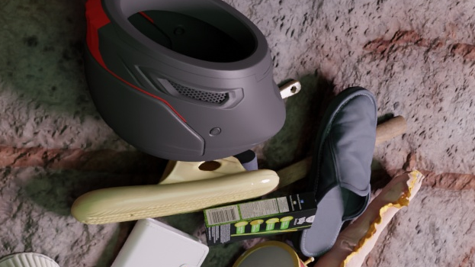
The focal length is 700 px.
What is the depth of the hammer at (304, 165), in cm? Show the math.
Opposite edges: (279, 180), (407, 120)
True size across the line of sight ≈ 20.9 cm
Size in pixels = √((407 - 279)² + (180 - 120)²) = 141 px
Depth = focal length · true size / size in pixels = 700 · 20.9 / 141 = 103.8 cm
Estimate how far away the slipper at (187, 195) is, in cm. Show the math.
Opposite edges: (70, 208), (278, 178)
True size across the line of sight ≈ 26.4 cm
Size in pixels = √((278 - 70)² + (208 - 178)²) = 210 px
Depth = focal length · true size / size in pixels = 700 · 26.4 / 210 = 88.0 cm
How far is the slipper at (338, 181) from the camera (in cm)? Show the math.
Opposite edges: (354, 86), (328, 250)
True size across the line of sight ≈ 23.9 cm
Size in pixels = √((354 - 328)² + (250 - 86)²) = 166 px
Depth = focal length · true size / size in pixels = 700 · 23.9 / 166 = 100.8 cm
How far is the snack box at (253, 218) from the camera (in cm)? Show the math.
Opposite edges: (205, 228), (316, 208)
True size across the line of sight ≈ 15.2 cm
Size in pixels = √((316 - 205)² + (228 - 208)²) = 113 px
Depth = focal length · true size / size in pixels = 700 · 15.2 / 113 = 94.2 cm
